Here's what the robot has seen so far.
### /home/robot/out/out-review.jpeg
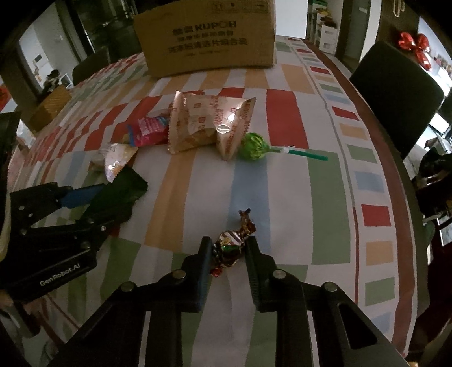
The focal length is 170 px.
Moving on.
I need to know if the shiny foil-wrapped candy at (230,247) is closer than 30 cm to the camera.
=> Yes.
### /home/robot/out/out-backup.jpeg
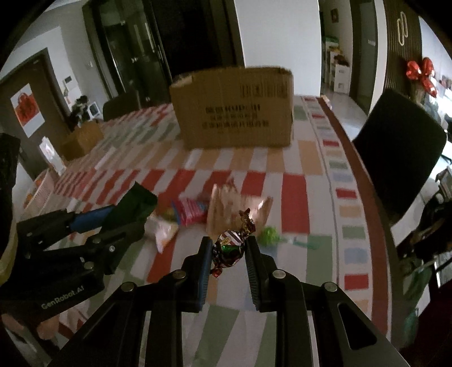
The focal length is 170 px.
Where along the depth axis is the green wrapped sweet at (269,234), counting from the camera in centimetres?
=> 20.8
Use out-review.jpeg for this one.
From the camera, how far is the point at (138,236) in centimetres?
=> 14.0
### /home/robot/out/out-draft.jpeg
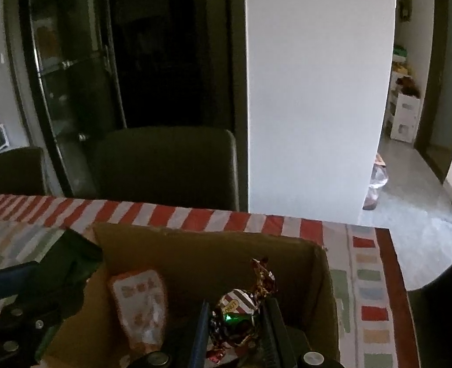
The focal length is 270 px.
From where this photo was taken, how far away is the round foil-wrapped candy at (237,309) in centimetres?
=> 10.7
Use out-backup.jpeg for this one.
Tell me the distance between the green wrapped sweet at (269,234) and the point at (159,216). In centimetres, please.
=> 18.2
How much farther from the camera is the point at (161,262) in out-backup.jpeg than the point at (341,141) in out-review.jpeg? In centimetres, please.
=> 6.1
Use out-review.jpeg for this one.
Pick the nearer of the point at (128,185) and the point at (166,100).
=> point at (128,185)
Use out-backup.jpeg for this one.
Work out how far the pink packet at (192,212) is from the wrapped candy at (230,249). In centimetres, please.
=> 14.6
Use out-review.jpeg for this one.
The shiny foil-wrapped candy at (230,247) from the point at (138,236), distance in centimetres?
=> 8.6
